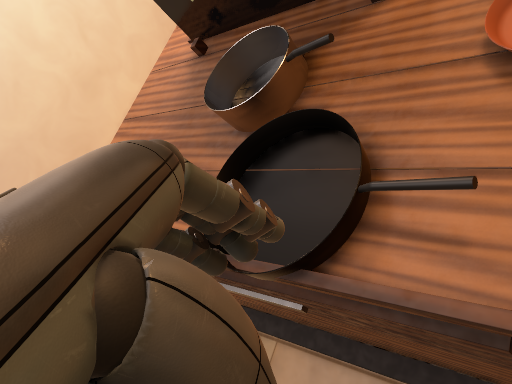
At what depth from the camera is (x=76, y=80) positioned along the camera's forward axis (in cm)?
386.7

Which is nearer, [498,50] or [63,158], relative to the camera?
[498,50]

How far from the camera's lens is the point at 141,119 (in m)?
1.82

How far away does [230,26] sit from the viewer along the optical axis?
1699 mm

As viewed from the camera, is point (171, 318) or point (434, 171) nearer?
point (171, 318)

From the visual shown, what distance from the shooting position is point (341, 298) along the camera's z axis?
3.144 ft

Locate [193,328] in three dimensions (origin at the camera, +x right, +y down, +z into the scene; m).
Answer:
(-0.013, 0.028, 0.087)

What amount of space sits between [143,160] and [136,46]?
15.062ft

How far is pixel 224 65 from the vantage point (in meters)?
1.38

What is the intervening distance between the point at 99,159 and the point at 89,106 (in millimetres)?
4222

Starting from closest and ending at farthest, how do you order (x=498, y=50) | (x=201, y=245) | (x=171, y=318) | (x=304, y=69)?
(x=171, y=318) < (x=201, y=245) < (x=498, y=50) < (x=304, y=69)

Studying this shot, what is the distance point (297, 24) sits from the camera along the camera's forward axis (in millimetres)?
1421

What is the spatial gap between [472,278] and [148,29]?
4397 millimetres

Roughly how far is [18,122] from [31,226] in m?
4.01

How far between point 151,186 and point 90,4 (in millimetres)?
4482

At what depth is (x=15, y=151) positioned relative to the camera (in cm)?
351.8

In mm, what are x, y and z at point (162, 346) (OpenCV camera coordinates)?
(-19, 31, 84)

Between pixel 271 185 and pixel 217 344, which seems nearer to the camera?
pixel 217 344

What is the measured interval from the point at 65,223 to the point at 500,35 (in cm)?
100.7

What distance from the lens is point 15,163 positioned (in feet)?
11.55

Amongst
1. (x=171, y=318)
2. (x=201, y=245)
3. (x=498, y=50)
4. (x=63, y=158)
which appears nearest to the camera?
(x=171, y=318)

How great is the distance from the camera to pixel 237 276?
1191 mm

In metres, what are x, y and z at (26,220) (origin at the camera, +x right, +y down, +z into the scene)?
(-0.043, 0.005, 0.079)
